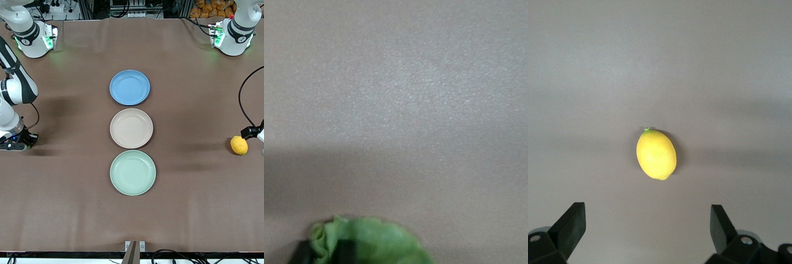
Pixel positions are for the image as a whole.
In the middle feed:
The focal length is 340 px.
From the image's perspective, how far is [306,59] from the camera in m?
0.15

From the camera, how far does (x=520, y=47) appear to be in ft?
0.54

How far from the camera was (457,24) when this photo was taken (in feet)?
0.52

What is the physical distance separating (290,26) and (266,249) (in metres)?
0.10

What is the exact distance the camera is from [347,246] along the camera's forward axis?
0.15 m

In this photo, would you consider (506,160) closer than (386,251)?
No

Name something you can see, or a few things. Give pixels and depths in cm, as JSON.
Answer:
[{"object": "lettuce", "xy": [389, 251], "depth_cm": 14.4}]

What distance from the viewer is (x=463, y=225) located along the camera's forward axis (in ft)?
0.53

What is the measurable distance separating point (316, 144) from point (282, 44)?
0.05m

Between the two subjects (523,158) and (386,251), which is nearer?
(386,251)

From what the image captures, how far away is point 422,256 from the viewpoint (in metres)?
0.15

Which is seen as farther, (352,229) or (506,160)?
(506,160)

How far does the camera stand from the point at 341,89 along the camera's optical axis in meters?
0.15

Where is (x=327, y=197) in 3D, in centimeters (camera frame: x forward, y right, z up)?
(14.9, -3.0, -2.9)

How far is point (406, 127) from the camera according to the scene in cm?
15.6

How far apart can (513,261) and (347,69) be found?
0.383 feet

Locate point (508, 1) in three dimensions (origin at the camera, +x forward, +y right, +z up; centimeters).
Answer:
(16.4, 5.1, 6.0)
